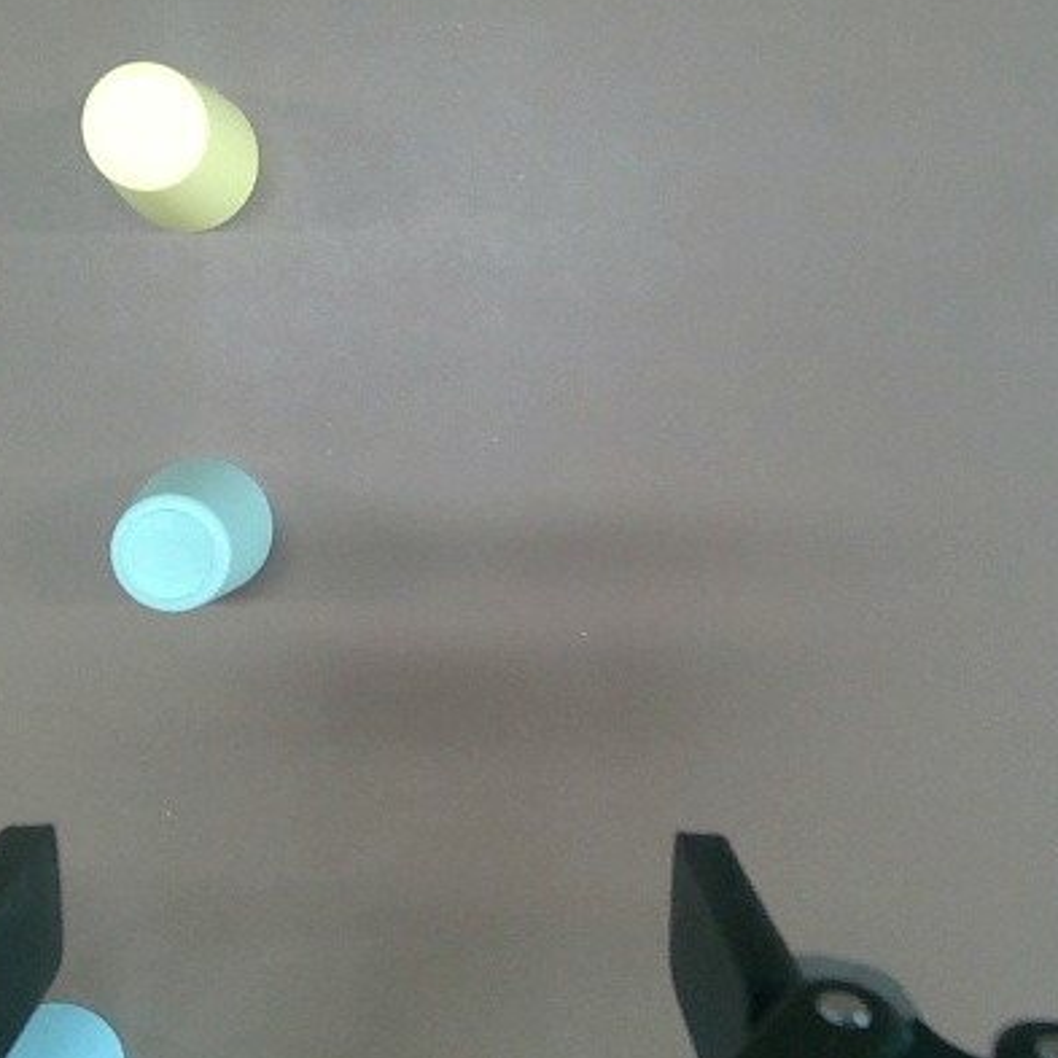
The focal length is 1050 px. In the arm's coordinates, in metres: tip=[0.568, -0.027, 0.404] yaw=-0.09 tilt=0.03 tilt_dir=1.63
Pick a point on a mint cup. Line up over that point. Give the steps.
Mint cup: at (189, 542)
Spot straight below the gripper: (422, 520)
Error right in the image ≈ -0.107 m
Error up in the image ≈ 0.002 m
Image right, in the arm's axes = (cos(yaw), sin(yaw)) = (cos(-0.09), sin(-0.09)) = (0.996, -0.090)
Image up, in the arm's axes = (-sin(yaw), cos(yaw)) = (0.090, 0.996)
Move = error right × image right + error up × image up = -0.107 × (0.996, -0.090) + 0.002 × (0.090, 0.996) = (-0.106, 0.012) m
Goal = tip + move = (0.568, -0.027) + (-0.106, 0.012) = (0.462, -0.015) m
Distance to move = √((-0.106)² + 0.012²) = 0.107 m
Lined up before moving (within 0.02 m)? 0.107 ≥ 0.02, so no
